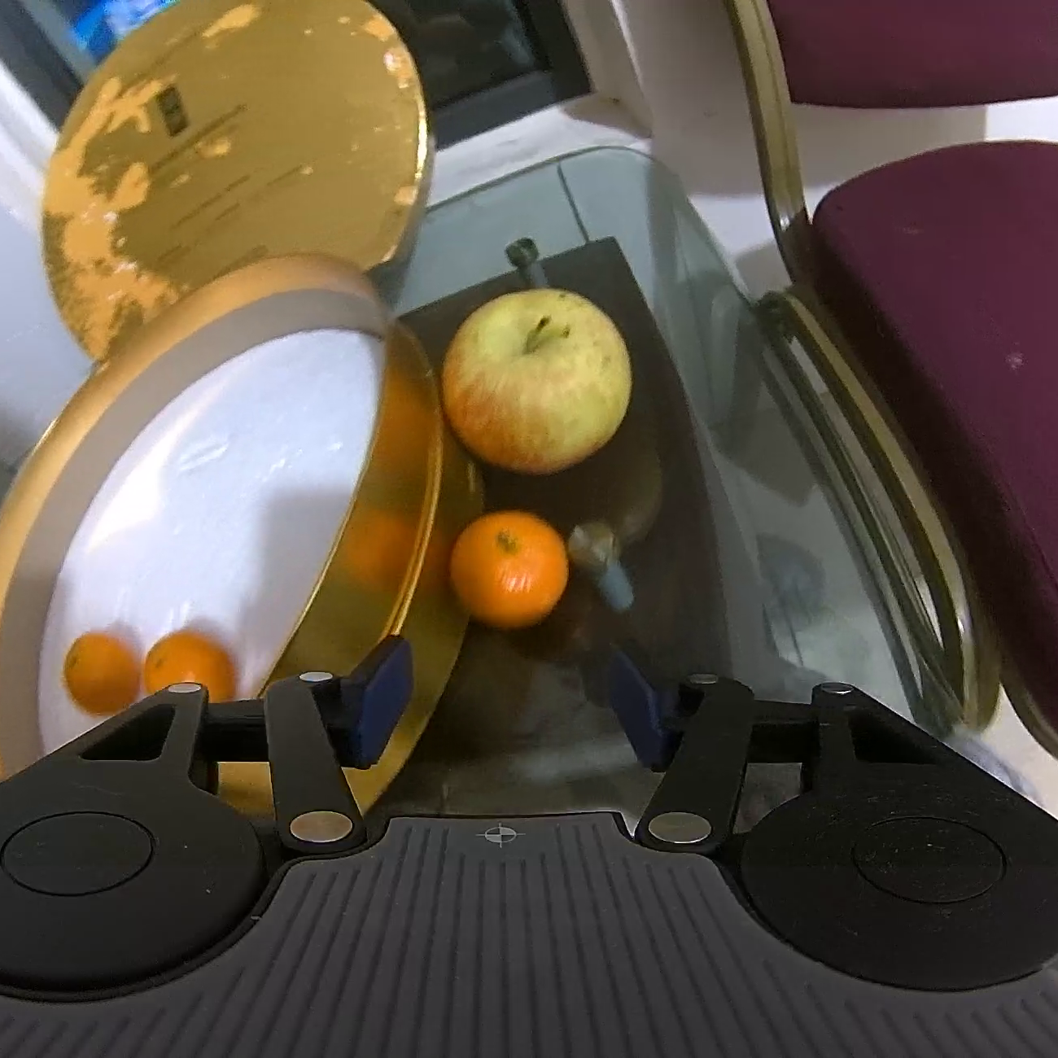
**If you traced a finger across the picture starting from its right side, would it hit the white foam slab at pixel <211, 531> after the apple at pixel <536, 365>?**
yes

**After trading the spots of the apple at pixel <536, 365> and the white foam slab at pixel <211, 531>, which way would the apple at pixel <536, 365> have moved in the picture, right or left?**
left

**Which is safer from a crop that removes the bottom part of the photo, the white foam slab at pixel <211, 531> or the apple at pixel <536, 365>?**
the apple

